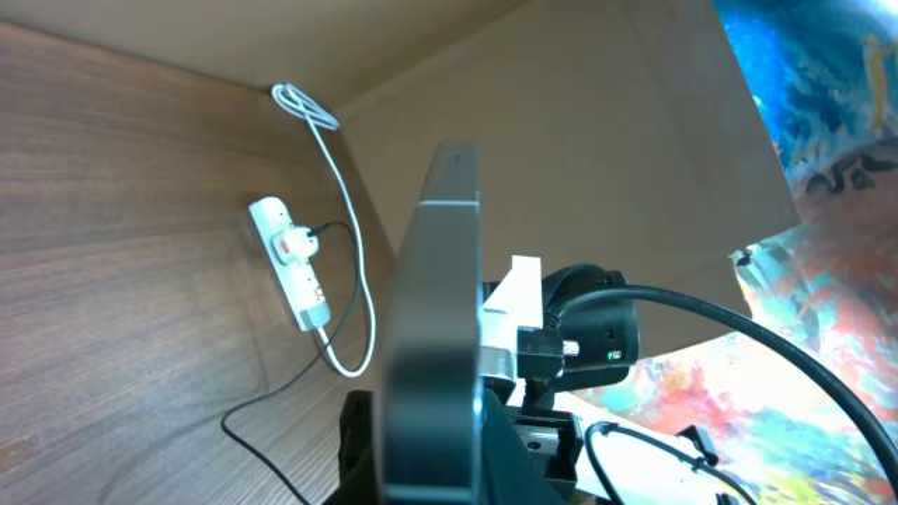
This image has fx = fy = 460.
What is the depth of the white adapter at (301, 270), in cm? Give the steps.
True span: about 20.4 cm
Edge pixels: (271, 197), (324, 323)
Apparent span = sqrt((324 - 271)^2 + (323 - 197)^2) = 137 px
Depth = focal length * true span / apparent span = 460 * 20.4 / 137 = 68.5 cm
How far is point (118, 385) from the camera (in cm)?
40.5
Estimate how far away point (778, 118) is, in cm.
196.9
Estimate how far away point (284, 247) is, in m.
0.64
